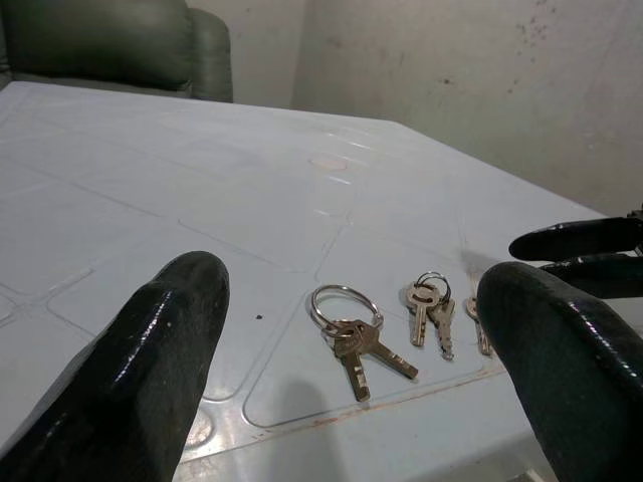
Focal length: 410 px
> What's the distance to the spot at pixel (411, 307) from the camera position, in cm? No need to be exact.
26cm
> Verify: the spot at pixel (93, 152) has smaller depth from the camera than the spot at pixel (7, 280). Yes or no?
No
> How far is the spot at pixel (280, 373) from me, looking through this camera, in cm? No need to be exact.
19cm
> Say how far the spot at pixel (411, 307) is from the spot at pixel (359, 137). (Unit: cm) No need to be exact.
55cm
